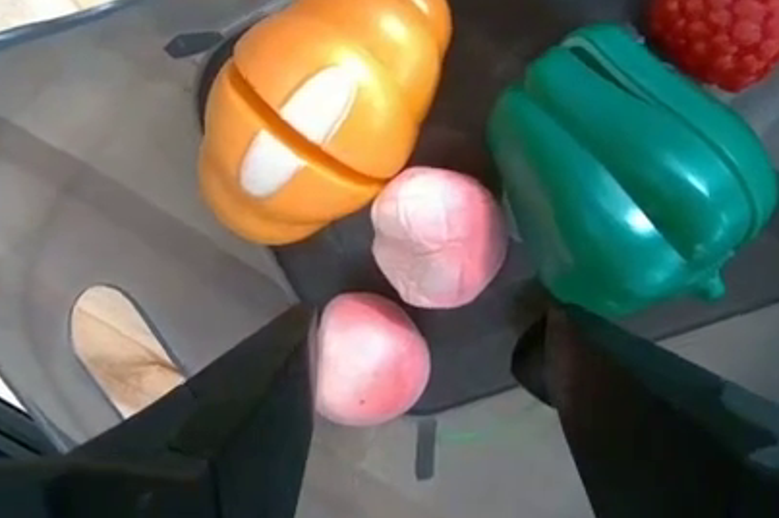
If the picture were flipped upside down, would the raspberry be above the green pepper located at (631, 172)?
Answer:
no
If this photo were rotated 180 degrees, which would then sit nearer the bottom edge, the green pepper located at (631, 172) or the raspberry?
Answer:
the raspberry
